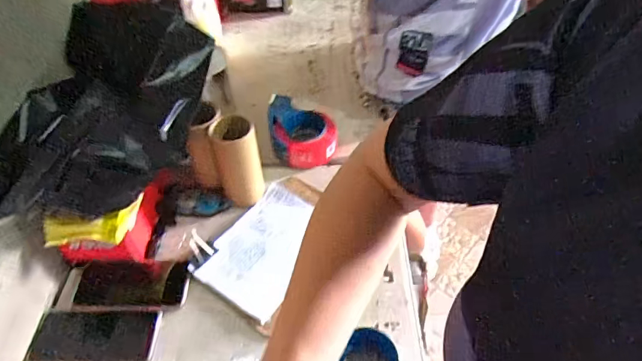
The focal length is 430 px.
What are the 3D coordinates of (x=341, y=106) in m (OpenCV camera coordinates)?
(0.045, -0.167, 0.976)

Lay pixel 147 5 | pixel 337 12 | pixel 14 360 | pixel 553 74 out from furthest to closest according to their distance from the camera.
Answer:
pixel 337 12, pixel 147 5, pixel 14 360, pixel 553 74

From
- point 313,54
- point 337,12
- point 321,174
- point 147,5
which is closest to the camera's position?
point 147,5

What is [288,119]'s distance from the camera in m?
0.836

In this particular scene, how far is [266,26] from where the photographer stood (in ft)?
3.918

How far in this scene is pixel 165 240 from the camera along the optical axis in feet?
2.350

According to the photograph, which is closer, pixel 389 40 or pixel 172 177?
pixel 172 177

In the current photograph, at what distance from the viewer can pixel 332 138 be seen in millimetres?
810

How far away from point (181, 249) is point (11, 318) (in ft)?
0.767

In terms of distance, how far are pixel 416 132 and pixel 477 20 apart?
555 millimetres

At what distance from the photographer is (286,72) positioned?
3.399 feet

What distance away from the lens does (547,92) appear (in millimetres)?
206

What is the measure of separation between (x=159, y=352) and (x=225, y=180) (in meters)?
0.309

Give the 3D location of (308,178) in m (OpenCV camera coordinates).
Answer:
(-0.023, -0.004, 0.810)

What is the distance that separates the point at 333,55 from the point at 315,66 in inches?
2.74

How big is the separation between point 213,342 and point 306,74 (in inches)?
26.50

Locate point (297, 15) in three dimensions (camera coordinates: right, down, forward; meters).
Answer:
(-0.067, -0.467, 1.230)

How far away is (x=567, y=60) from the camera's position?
0.640 feet

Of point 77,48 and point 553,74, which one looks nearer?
point 553,74

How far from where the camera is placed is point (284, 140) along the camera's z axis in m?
0.818

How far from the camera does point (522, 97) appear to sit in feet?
0.724

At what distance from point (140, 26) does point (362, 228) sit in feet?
1.810

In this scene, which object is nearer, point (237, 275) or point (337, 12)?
point (237, 275)
